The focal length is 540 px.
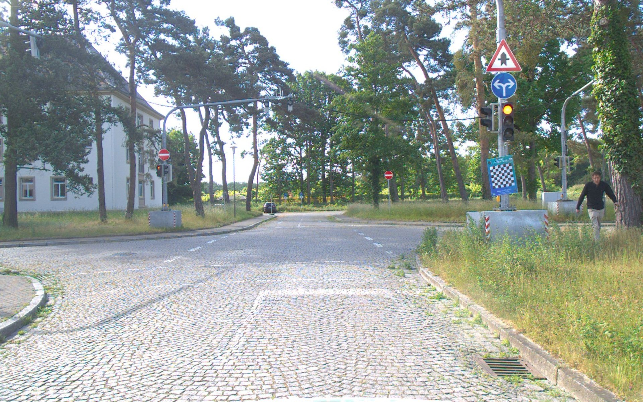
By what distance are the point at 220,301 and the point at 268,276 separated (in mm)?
2501

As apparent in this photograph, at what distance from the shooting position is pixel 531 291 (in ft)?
23.2

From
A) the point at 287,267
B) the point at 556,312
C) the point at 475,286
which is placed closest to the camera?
the point at 556,312

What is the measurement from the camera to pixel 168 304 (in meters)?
8.48

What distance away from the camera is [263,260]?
13.9m

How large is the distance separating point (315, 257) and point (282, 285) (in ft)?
15.1

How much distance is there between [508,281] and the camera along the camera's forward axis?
26.2 ft

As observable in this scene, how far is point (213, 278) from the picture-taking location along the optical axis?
36.0 feet

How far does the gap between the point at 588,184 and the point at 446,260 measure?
3.95 metres

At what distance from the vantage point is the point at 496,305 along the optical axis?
724 cm

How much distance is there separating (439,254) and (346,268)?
82.9 inches

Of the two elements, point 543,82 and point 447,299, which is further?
point 543,82

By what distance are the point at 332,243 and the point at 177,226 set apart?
13.1 meters

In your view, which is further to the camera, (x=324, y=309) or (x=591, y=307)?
(x=324, y=309)

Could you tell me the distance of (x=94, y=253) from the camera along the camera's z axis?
1784cm

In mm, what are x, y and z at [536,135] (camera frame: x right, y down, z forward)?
(15798, -4437, 40784)

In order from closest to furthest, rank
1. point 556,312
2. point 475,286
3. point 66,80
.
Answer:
1. point 556,312
2. point 475,286
3. point 66,80

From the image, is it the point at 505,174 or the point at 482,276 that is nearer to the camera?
the point at 482,276

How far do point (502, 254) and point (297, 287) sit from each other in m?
3.53

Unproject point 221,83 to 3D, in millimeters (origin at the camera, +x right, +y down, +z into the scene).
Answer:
(-6650, -6840, 34030)

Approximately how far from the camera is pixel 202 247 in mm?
18854

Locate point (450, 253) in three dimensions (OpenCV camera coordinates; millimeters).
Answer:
(2473, 1056, 10809)

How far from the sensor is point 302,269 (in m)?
12.0
